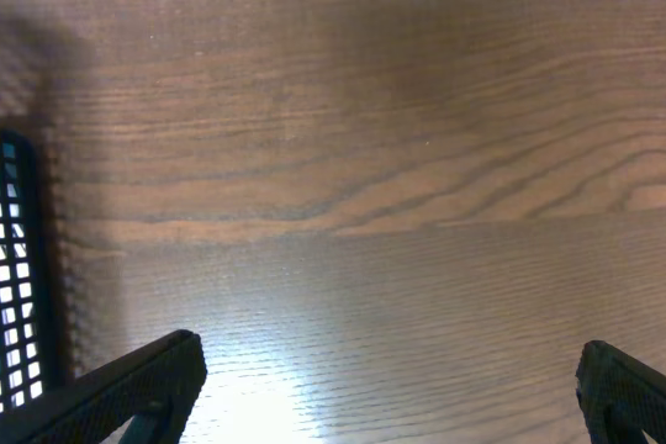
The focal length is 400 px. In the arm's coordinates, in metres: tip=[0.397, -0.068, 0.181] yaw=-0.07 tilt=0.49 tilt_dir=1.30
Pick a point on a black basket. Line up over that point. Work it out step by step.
Black basket: pixel (30, 374)
Spot straight below the gripper: (360, 281)
Error right in the image ≈ -0.204 m
Error up in the image ≈ -0.055 m
Image right, in the arm's axes = (cos(yaw), sin(yaw)) = (cos(-0.07), sin(-0.07)) = (0.998, -0.070)
Image up, in the arm's axes = (-sin(yaw), cos(yaw)) = (0.070, 0.998)
Move = error right × image right + error up × image up = -0.204 × (0.998, -0.070) + (-0.055) × (0.070, 0.998) = (-0.207, -0.041) m
New position = tip + move = (0.397, -0.068) + (-0.207, -0.041) = (0.190, -0.109) m
Length of the move = √((-0.207)² + (-0.041)²) = 0.211 m
Lined up already (within 0.02 m)? 0.211 ≥ 0.02, so no
